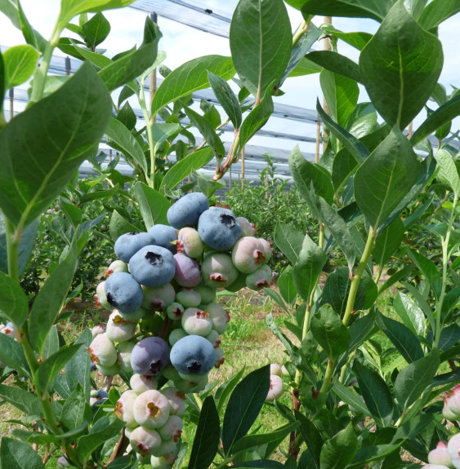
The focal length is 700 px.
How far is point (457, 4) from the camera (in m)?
0.263
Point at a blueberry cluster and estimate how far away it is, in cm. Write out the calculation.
Location: (171, 315)
Edge pixels: (132, 447), (206, 197)
Span in the image = √((206 − 132)² + (447 − 197)²) = 261 px
Actual span ≈ 10.1 cm
Depth = focal length × actual span ÷ span in the image = 700 × 10.1 ÷ 261 = 27.1 cm
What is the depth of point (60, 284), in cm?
22.9
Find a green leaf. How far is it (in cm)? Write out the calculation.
Location: (51, 299)
Edge pixels: (32, 345), (75, 240)
Span in the image = √((75 − 32)² + (345 − 240)²) = 113 px
Actual span ≈ 3.8 cm
Depth = focal length × actual span ÷ span in the image = 700 × 3.8 ÷ 113 = 23.5 cm
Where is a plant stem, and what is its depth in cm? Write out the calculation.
Location: (444, 271)
Edge pixels: (435, 346), (455, 194)
Span in the image = √((455 − 435)² + (346 − 194)²) = 153 px
Actual span ≈ 8.5 cm
Depth = focal length × actual span ÷ span in the image = 700 × 8.5 ÷ 153 = 38.9 cm
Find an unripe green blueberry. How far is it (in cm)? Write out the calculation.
Location: (127, 408)
Edge pixels: (127, 391), (127, 426)
Span in the image = 426 − 391 = 35 px
Actual span ≈ 1.4 cm
Depth = focal length × actual span ÷ span in the image = 700 × 1.4 ÷ 35 = 28.0 cm
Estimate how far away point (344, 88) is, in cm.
34.7
